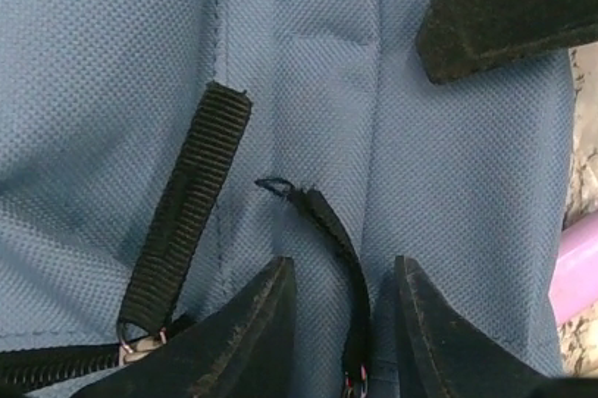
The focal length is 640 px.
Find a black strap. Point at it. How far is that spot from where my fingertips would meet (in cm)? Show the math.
Where the fingertips would meet: at (344, 271), depth ≈ 14.9 cm
Black strap: at (224, 110), depth ≈ 13.3 cm
Ahead = object depth - fingertip depth = 13.3 - 14.9 = -1.6 cm
Right of the fingertips ≈ -2.4 cm
Down from the fingertips ≈ -3.6 cm
Straight-line distance = sqrt(ahead^2 + right^2 + down^2) = sqrt((-1.6)^2 + (-2.4)^2 + (-3.6)^2) = 4.6 cm
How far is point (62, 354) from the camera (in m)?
0.12
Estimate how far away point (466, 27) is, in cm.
13.3
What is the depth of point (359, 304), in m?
0.15
